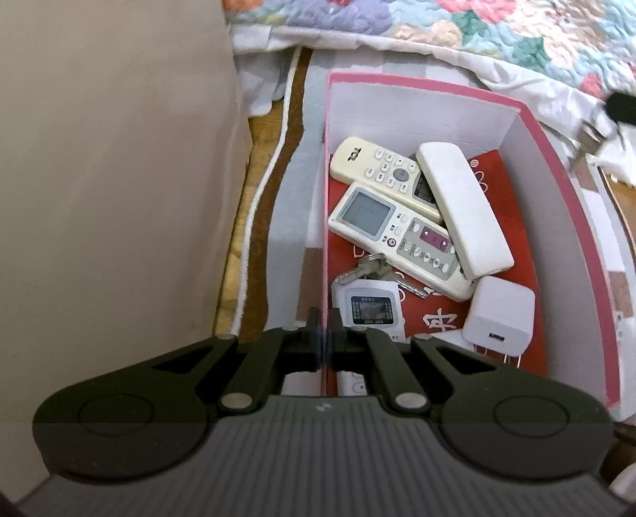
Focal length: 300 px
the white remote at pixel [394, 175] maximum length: 4.0 inches
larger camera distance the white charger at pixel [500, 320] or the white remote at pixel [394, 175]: The white remote
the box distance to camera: 10.1 inches
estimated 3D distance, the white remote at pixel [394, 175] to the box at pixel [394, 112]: 2.4 inches
